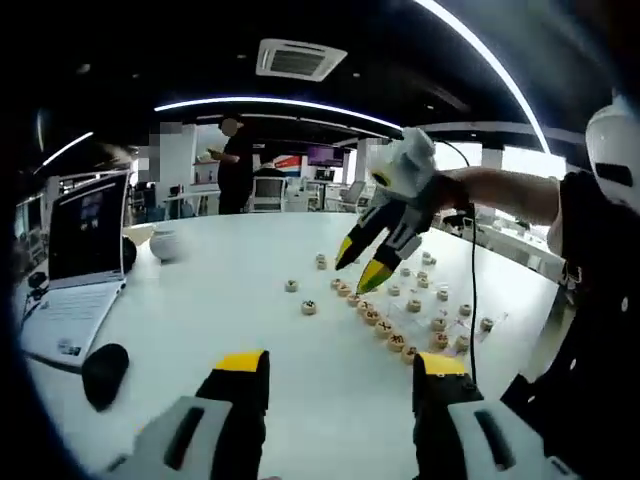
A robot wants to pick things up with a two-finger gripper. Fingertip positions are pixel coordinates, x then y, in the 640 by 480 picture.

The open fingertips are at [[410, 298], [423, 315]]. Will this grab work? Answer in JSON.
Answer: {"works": true}

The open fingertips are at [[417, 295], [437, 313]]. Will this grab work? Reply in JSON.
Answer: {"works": false, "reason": "misses"}

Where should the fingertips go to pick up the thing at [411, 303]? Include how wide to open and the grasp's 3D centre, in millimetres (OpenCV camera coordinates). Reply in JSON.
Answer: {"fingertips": [[407, 297], [419, 317]], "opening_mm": 66, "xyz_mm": [138, 86, 352]}

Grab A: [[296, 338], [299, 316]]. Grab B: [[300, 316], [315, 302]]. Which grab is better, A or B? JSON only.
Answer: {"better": "B", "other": "misses"}

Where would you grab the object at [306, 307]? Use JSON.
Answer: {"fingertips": [[294, 309], [322, 309]]}

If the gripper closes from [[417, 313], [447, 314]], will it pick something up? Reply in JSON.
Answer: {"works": false, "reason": "misses"}

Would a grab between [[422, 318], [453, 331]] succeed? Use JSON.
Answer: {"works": true}

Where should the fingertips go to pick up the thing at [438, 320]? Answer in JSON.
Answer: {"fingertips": [[424, 321], [450, 330]]}

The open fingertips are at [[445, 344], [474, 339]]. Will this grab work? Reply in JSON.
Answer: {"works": false, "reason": "blocked"}

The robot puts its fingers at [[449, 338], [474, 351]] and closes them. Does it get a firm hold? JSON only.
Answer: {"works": true}

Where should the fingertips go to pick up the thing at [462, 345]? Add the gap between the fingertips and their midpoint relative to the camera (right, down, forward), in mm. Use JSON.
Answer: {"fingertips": [[449, 338], [474, 350]], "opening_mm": 47, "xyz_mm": [189, 128, 255]}

